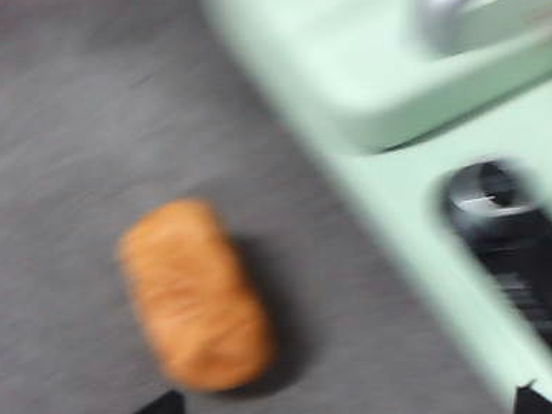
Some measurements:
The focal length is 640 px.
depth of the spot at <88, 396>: 31.3cm
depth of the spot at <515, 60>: 30.6cm
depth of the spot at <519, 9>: 30.4cm
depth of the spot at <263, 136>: 39.4cm
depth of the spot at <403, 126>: 30.0cm
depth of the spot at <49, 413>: 31.0cm
